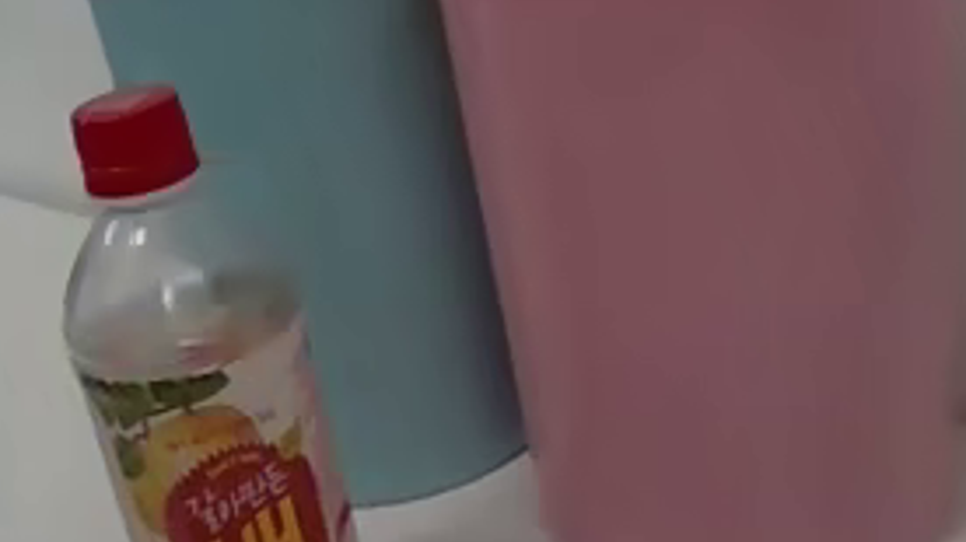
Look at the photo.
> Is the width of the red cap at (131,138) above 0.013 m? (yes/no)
yes
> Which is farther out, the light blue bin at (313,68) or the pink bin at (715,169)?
light blue bin
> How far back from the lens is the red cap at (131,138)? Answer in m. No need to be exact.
0.36
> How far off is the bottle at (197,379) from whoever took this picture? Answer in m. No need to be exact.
0.37
